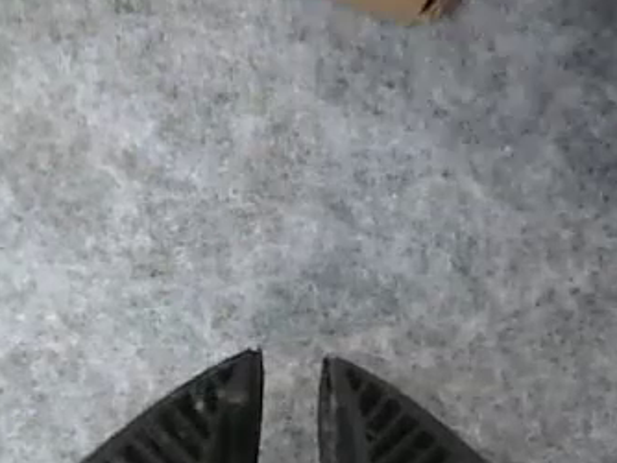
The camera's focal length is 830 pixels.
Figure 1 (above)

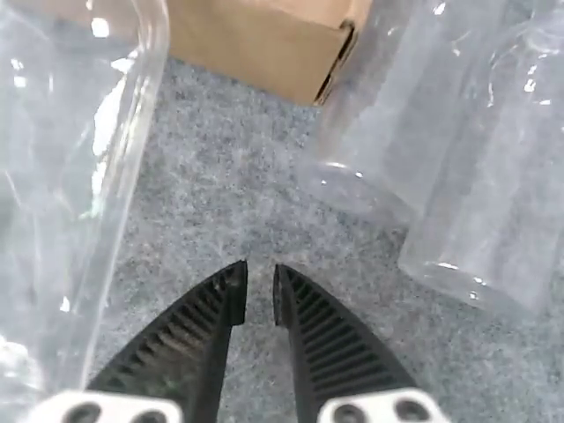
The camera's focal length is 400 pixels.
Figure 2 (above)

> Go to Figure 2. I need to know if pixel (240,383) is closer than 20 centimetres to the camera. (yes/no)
yes
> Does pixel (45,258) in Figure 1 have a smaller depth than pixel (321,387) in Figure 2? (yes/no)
no
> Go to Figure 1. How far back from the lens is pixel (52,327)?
15.6 centimetres
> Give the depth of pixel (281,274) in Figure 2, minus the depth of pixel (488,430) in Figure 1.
-2.7 centimetres
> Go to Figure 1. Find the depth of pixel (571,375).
15.5 centimetres
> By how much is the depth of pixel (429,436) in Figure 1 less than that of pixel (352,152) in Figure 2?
5.0 centimetres
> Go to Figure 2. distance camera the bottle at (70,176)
14.9 centimetres
